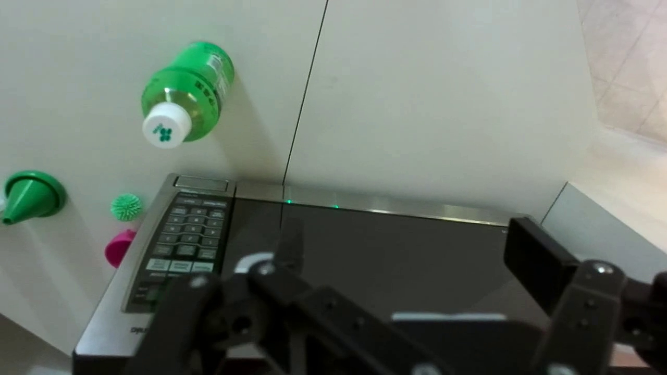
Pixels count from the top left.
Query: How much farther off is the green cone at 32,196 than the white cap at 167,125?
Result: Roughly 19.7 centimetres
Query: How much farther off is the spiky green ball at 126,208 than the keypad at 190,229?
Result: Roughly 11.3 centimetres
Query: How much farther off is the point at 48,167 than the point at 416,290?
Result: Roughly 9.5 centimetres
